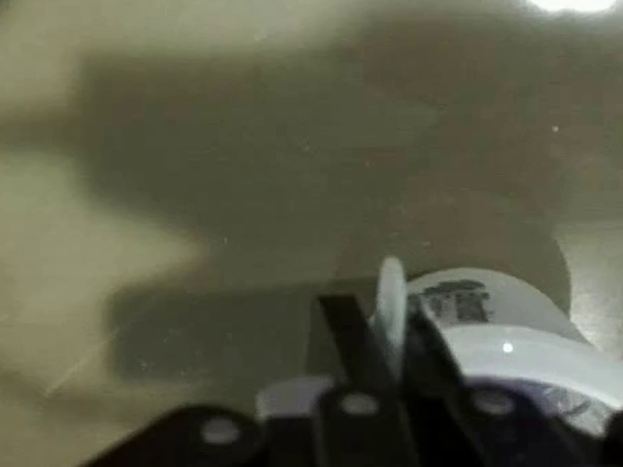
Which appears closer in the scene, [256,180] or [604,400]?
[604,400]

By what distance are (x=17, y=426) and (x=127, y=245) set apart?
0.08m

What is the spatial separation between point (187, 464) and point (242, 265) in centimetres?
21.8

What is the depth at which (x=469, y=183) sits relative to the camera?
31.6cm

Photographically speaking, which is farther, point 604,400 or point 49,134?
point 49,134

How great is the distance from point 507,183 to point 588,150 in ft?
0.08

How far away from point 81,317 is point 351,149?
0.11 m

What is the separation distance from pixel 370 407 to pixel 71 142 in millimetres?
225

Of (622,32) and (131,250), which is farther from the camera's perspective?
(131,250)

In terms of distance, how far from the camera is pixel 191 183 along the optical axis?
326 mm

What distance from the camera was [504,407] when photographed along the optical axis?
129 mm

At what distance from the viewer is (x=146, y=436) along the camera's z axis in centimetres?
11.8

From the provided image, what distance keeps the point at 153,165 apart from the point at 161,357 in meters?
0.07

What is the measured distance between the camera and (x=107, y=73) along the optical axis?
324 mm

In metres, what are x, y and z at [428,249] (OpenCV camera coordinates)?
(0.036, 0.005, 0.321)

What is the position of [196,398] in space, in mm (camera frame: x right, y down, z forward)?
(-40, 56, 338)

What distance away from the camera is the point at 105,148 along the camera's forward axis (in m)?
0.33

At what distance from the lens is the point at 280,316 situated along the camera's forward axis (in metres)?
0.33

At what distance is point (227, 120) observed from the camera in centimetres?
32.1

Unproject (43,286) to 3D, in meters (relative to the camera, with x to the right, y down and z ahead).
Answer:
(-0.093, 0.018, 0.338)

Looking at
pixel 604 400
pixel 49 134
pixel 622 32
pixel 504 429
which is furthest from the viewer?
pixel 49 134

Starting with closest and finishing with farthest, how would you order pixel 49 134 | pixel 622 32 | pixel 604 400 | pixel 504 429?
1. pixel 504 429
2. pixel 604 400
3. pixel 622 32
4. pixel 49 134

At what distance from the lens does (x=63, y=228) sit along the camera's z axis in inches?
13.15
